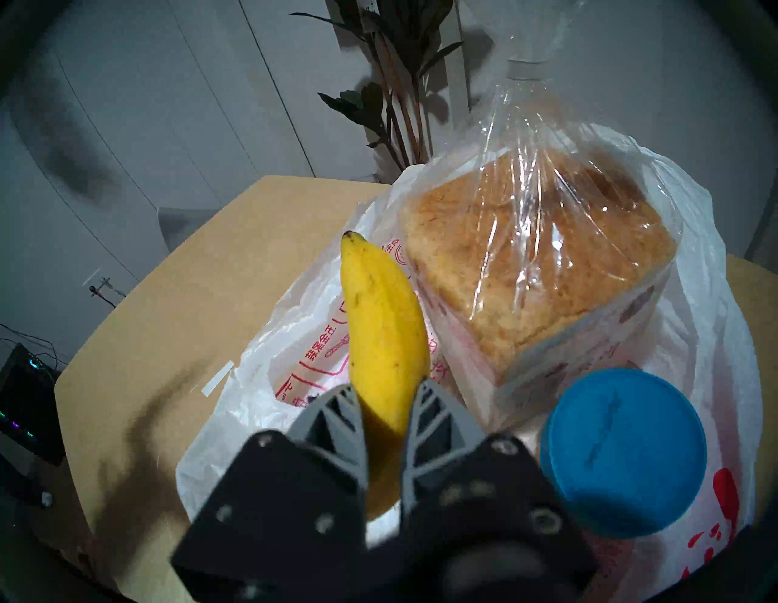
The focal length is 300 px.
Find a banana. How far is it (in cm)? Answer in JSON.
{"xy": [387, 331], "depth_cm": 11.3}
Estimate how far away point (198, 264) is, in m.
0.468
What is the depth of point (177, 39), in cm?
143.5
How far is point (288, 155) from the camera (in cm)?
202.7
